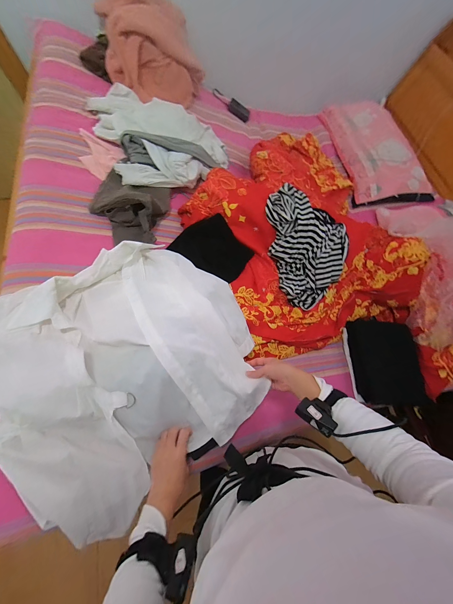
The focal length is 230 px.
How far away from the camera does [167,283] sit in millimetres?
597

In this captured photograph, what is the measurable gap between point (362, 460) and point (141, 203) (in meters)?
0.844

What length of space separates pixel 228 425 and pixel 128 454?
22.4cm

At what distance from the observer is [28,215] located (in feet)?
2.068

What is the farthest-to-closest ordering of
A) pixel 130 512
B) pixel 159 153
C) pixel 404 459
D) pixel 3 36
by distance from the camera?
pixel 3 36 > pixel 159 153 > pixel 130 512 > pixel 404 459

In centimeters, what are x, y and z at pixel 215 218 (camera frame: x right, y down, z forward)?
(-3.8, -29.7, 82.4)

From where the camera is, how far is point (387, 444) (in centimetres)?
37.4

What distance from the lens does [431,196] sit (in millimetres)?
1217

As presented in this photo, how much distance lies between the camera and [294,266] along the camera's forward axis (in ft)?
3.011

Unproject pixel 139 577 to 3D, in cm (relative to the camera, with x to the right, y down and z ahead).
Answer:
(-12.2, 38.5, 32.4)

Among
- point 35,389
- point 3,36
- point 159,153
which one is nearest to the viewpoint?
point 35,389

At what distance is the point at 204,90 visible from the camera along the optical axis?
1.253 metres

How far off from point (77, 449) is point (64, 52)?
4.569ft

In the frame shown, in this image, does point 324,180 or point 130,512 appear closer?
point 130,512

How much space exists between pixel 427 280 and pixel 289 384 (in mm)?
797

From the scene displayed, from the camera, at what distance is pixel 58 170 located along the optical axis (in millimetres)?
722

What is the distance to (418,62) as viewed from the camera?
1.224m

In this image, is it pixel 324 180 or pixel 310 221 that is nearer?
pixel 310 221

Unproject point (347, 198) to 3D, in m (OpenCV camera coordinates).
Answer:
(0.647, -0.552, 1.237)

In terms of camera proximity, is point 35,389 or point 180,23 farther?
point 180,23

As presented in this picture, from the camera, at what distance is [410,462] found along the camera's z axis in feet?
1.106

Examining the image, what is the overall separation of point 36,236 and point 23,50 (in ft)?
3.687

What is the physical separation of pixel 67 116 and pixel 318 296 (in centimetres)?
114.6
